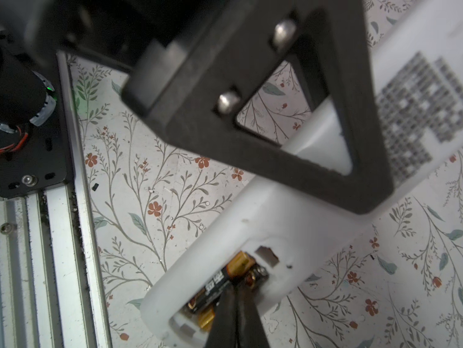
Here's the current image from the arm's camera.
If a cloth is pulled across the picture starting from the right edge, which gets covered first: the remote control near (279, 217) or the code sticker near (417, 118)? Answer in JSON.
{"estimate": "the code sticker"}
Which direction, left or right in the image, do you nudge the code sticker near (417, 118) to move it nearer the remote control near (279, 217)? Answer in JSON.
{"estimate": "left"}
